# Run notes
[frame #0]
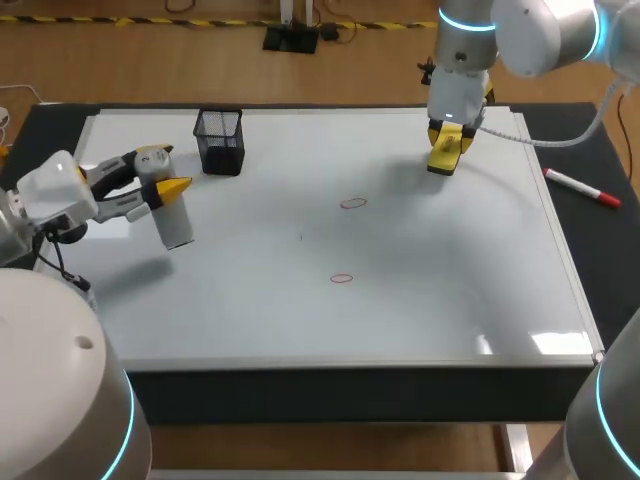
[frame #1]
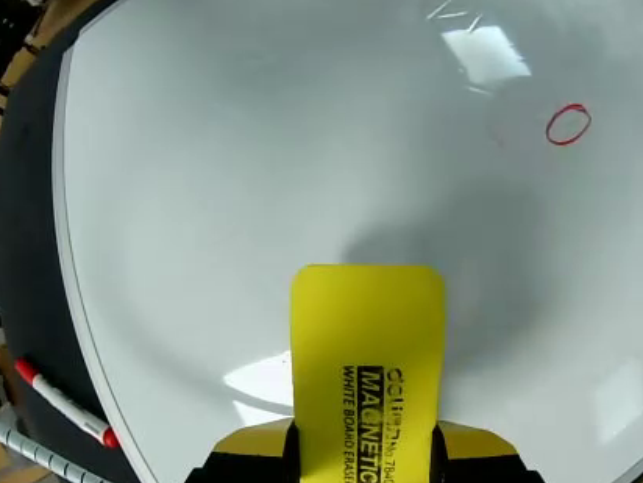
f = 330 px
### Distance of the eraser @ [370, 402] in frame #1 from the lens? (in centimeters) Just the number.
8.6

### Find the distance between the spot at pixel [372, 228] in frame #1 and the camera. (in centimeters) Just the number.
16.2

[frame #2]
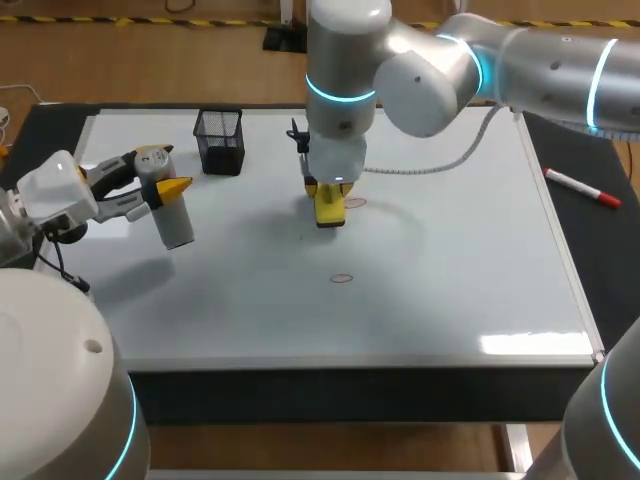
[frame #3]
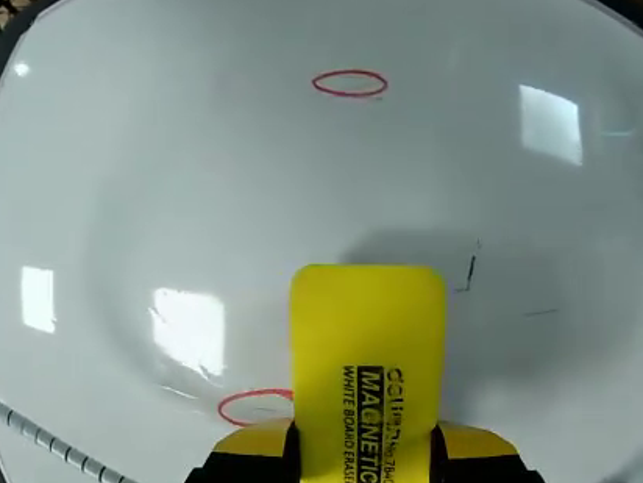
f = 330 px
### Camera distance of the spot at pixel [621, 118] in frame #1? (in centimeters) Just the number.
14.8

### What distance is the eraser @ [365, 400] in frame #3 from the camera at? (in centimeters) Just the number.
8.6

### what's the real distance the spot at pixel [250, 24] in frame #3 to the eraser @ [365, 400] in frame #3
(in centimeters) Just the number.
20.0

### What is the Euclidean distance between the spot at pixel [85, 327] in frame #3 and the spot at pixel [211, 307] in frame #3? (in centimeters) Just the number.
9.6

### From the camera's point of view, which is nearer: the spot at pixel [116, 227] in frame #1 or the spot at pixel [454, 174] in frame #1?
spot at pixel [454, 174] in frame #1

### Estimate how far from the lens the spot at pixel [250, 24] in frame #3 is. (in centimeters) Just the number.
16.3

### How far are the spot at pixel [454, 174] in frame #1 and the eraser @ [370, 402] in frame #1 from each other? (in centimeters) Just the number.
12.4

